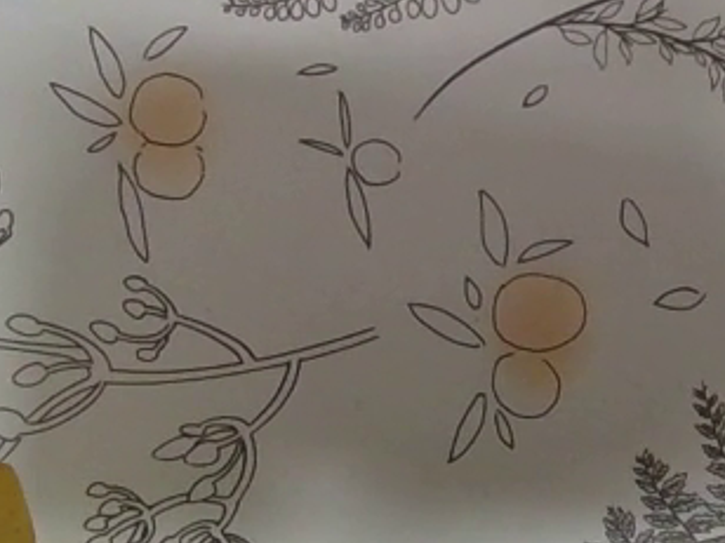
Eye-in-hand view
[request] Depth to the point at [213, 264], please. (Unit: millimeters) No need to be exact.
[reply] 129 mm
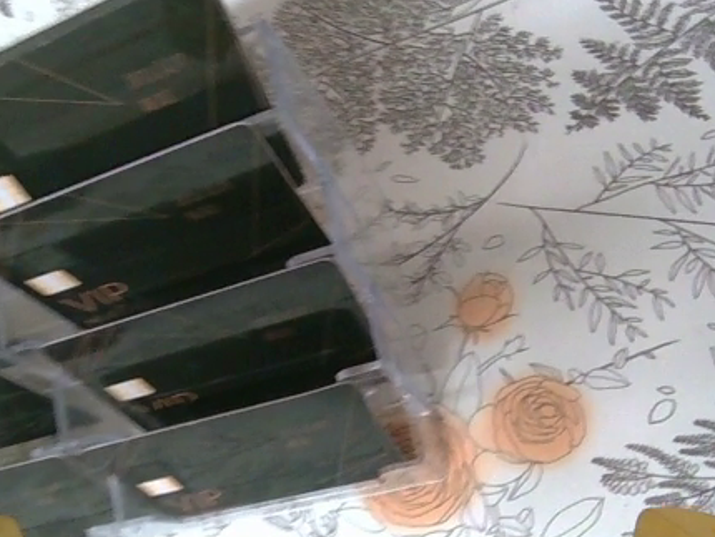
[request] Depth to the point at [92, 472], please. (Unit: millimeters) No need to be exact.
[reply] 189 mm
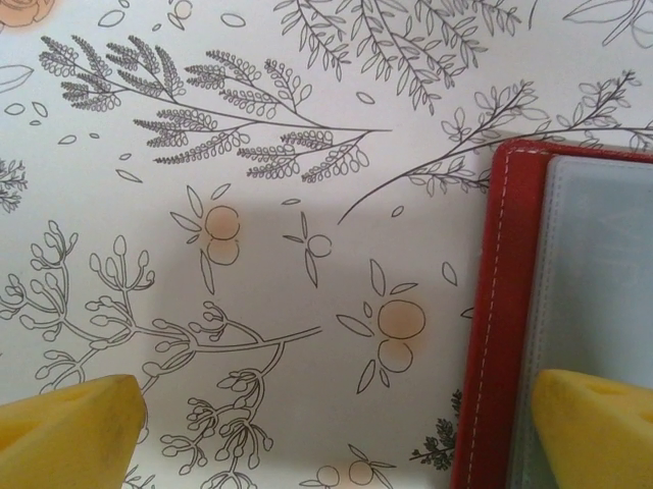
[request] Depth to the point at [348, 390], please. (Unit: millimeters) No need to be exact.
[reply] 110 mm
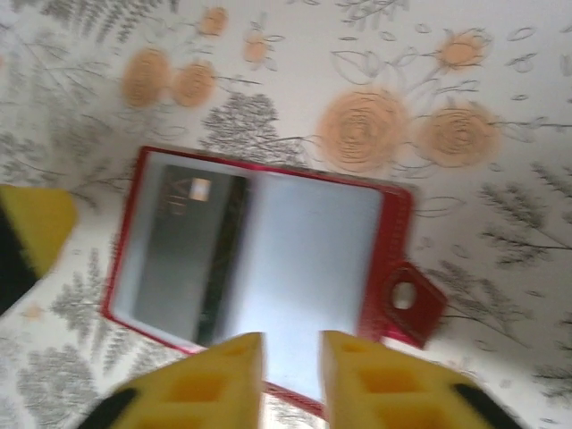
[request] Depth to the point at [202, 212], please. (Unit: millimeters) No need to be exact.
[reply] 191 mm
